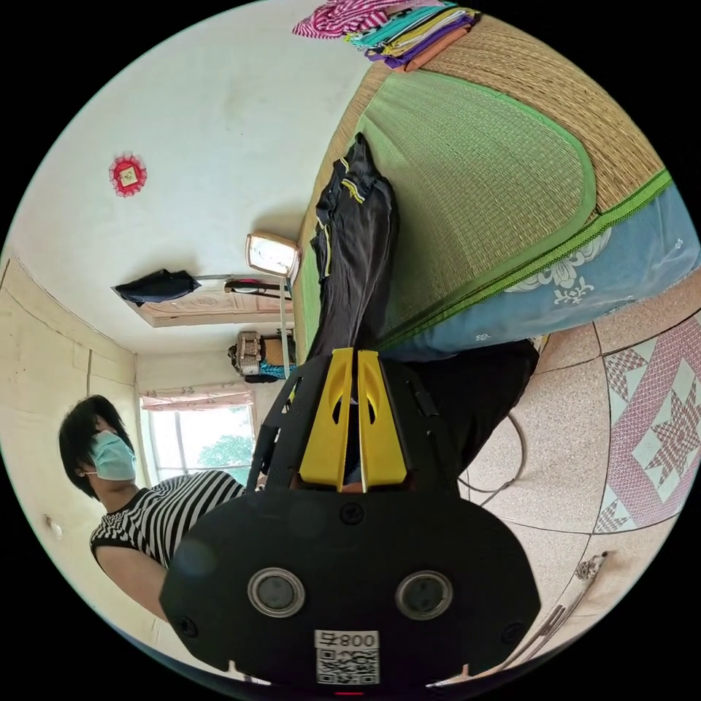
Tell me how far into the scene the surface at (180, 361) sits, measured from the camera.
312 cm
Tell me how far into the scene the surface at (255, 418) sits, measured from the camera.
340 cm
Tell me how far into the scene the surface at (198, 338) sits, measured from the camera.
283 cm
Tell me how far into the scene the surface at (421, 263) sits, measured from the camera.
33 cm
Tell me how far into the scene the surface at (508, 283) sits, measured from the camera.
18 cm
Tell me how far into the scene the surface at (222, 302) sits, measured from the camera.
218 cm
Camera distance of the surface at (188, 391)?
303 cm
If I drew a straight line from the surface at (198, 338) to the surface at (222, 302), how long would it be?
117 cm
